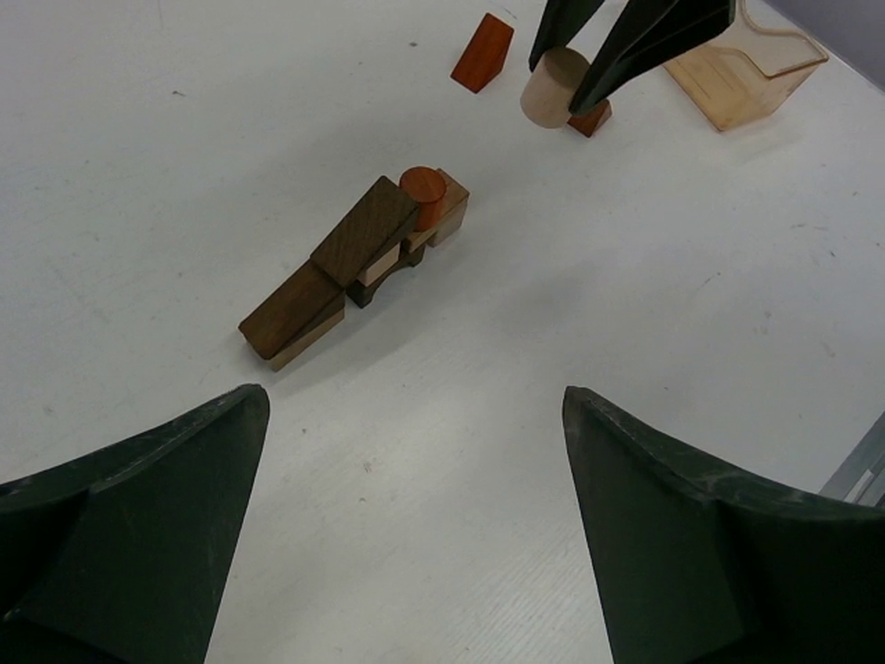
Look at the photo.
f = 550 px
Query: If the dark brown block at (382, 217) slides right in the image, does the sideways gap between it and the pale cylinder at (560, 69) get smaller?
Result: Yes
Query: If the pale cylinder at (560, 69) and the dark brown block at (382, 217) swapped places, which way would the pale cylinder at (560, 69) have to move across the image, right or left?
Result: Left
Query: If you rotated this photo by 180 degrees, would the pale cylinder at (560, 69) be the higher of the two, compared with the dark brown block at (382, 217)?
Result: No
